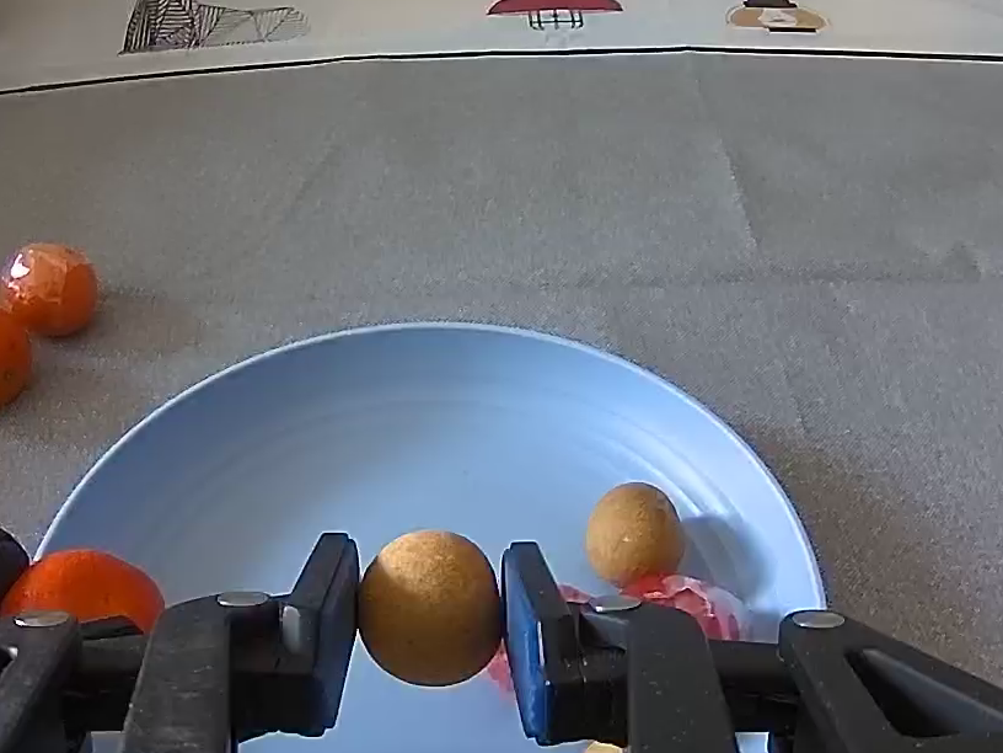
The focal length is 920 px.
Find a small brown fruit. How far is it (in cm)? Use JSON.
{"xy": [429, 604], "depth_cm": 12.4}
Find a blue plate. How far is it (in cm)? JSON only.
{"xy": [498, 438], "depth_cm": 27.3}
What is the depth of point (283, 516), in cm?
25.8
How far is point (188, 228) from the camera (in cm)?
38.7
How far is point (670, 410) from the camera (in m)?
0.253
